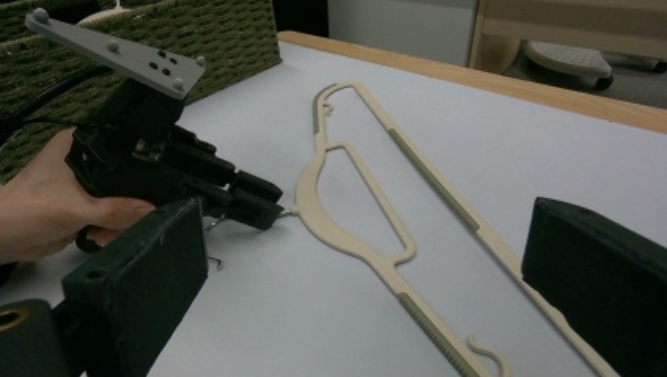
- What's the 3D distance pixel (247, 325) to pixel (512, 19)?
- Approximately 147.1 cm
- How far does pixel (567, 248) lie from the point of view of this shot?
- Approximately 7.7 cm
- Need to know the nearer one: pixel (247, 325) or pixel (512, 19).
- Pixel (247, 325)
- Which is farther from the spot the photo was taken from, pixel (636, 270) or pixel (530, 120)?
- Pixel (530, 120)
